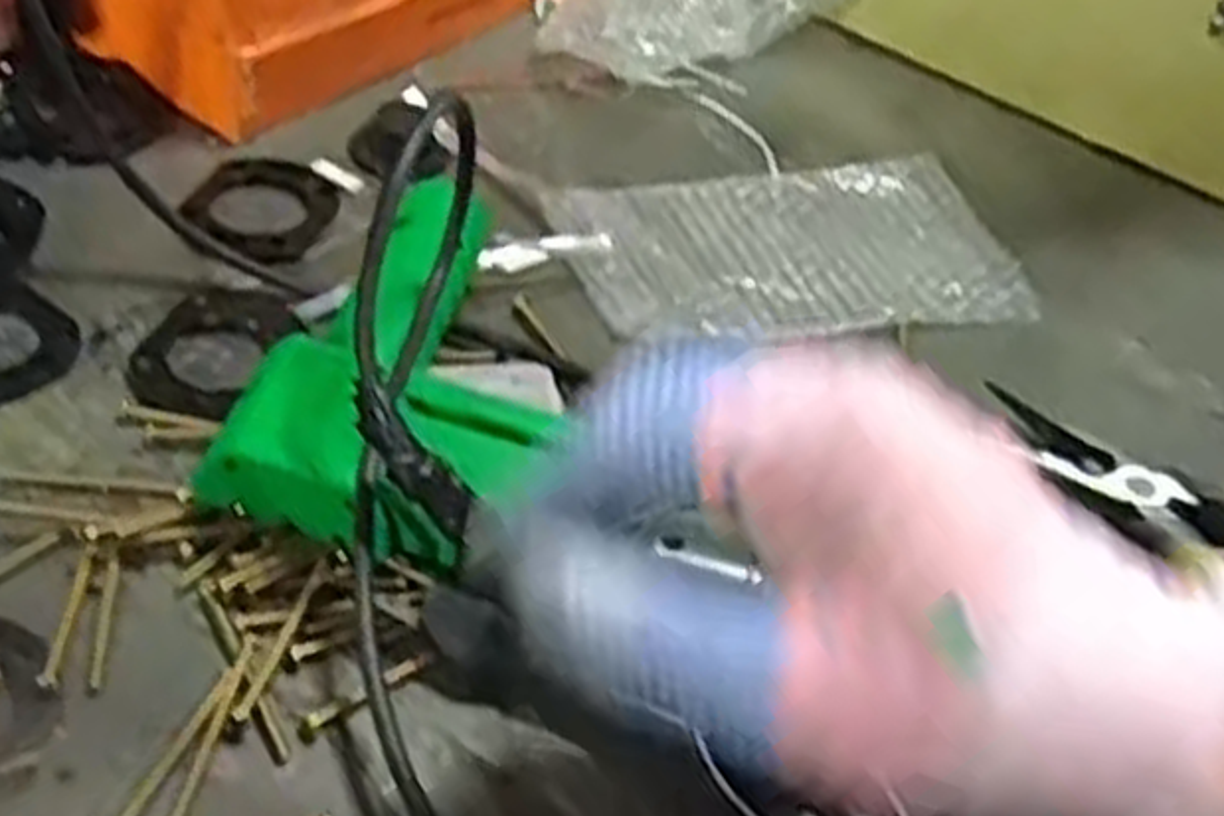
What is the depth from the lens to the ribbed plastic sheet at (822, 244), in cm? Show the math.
Edges: (569, 266), (993, 235)
Real size parallel to the image plane: about 15.4 cm
Size in pixels = sqrt((993 - 569)^2 + (266 - 235)^2) = 425 px
Focal length: about 1470 px
Depth = focal length * real size / size in pixels = 1470 * 15.4 / 425 = 53.3 cm
